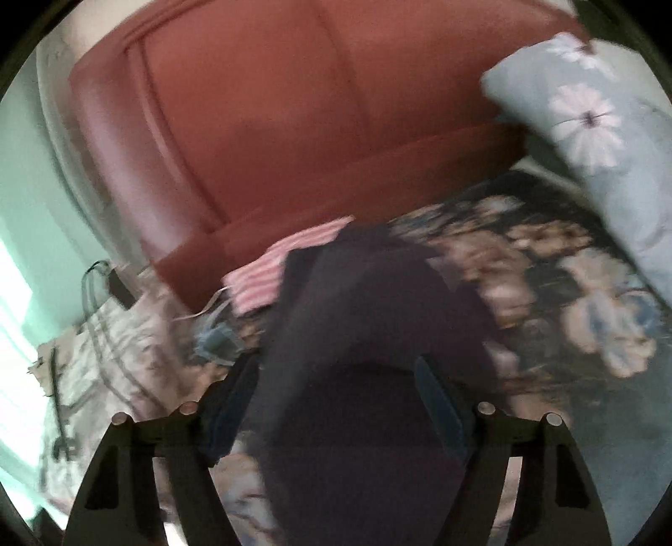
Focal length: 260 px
Ranking pixel (369,509) and pixel (473,117) by depth, the farther comes out as pixel (473,117).
Ranking pixel (333,94) and pixel (273,426) by depth, the farther comes out as pixel (333,94).
Pixel (417,207) lies at roughly 49 centimetres from the camera.
The depth at pixel (407,186) is 47 centimetres.
In camera coordinates, pixel (316,205) has a depth of 45 centimetres.
